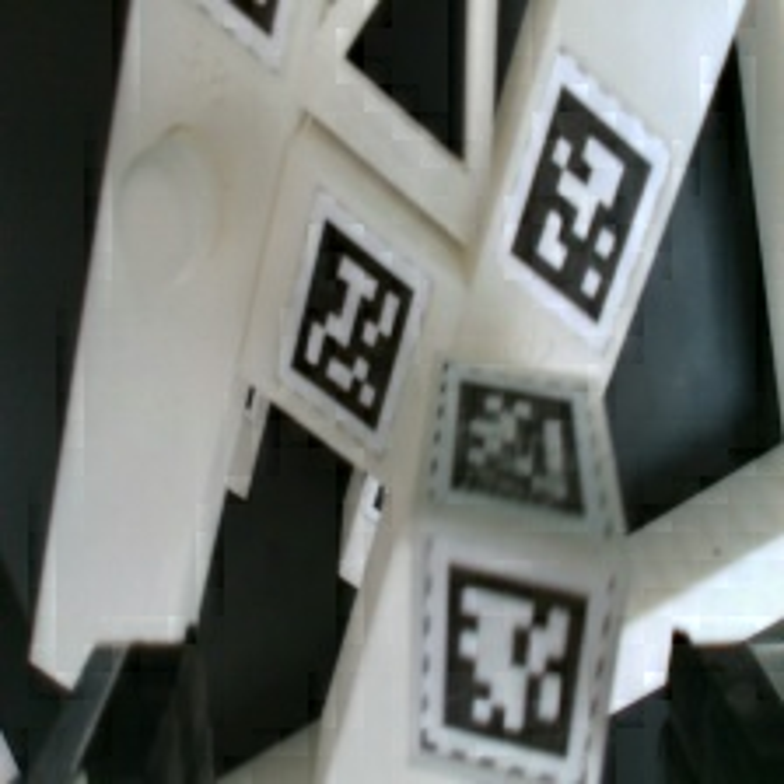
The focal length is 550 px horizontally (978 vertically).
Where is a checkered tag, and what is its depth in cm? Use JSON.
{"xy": [519, 652], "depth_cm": 8.6}
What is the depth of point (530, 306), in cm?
11.7
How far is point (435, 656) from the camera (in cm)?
8.9
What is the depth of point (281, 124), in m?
0.110
